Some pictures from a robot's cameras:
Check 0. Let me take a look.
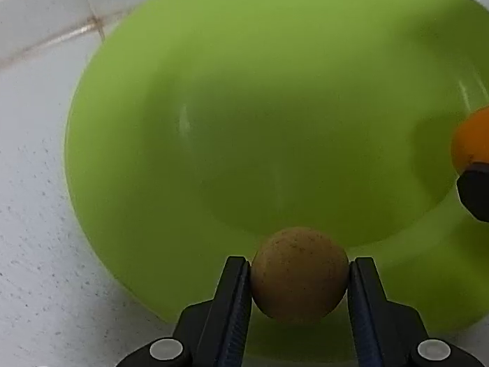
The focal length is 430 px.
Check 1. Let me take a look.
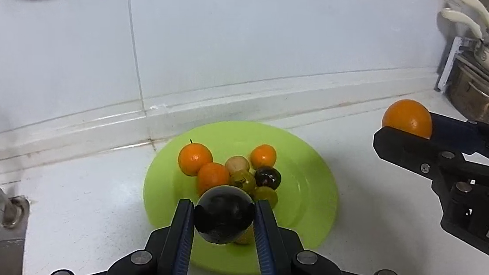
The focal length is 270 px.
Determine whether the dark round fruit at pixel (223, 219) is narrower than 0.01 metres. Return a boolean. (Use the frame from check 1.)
False

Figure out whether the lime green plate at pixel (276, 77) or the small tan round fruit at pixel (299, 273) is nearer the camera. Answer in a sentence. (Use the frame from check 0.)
That's the small tan round fruit.

